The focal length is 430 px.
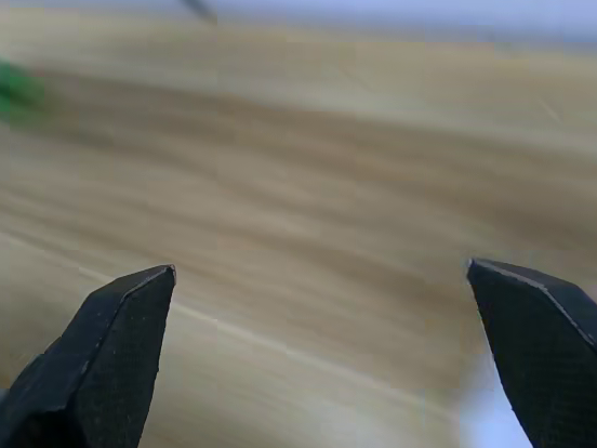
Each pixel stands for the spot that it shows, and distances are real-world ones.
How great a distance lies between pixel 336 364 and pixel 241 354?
52mm

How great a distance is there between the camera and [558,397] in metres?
0.07

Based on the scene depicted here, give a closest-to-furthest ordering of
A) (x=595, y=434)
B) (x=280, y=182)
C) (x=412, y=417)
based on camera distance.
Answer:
(x=595, y=434) < (x=412, y=417) < (x=280, y=182)

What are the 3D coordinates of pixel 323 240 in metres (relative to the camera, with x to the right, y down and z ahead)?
(0.014, 0.010, 0.238)

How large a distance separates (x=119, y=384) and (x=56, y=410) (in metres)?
0.01

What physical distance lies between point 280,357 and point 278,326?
0.02m

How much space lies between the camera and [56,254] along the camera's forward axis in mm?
278

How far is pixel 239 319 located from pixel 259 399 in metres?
0.04

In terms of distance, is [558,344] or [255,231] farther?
[255,231]

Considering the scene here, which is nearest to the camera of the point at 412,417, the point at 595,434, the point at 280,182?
the point at 595,434

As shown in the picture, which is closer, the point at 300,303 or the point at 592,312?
the point at 592,312

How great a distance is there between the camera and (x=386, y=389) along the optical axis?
0.681 ft

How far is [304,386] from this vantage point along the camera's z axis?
0.22m

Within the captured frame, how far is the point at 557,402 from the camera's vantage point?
7.0 cm

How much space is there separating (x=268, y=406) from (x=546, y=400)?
0.17 m

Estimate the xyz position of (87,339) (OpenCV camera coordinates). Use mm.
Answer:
(-33, 18, 64)

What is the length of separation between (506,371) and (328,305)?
14.6 cm

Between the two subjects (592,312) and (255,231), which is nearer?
(592,312)

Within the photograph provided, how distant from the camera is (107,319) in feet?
0.22

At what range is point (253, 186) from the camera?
25.9 centimetres

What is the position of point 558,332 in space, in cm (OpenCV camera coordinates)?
(4.3, 1.8, 7.0)

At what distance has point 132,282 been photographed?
0.08 metres

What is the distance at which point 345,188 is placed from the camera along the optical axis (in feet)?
0.80
